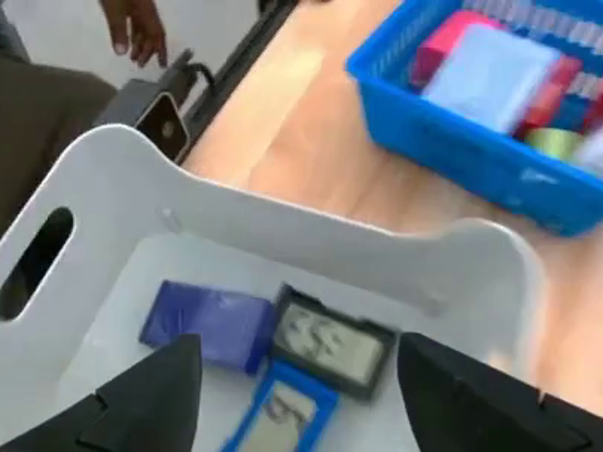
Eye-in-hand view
- What's the actual width across the light blue rectangle? (Unit: millimeters)
- about 43mm
- how far is the grey display at pixel column 332, row 345 from the pale bin at pixel column 73, row 195 in real life
(Unit: millimeters)
- about 137mm
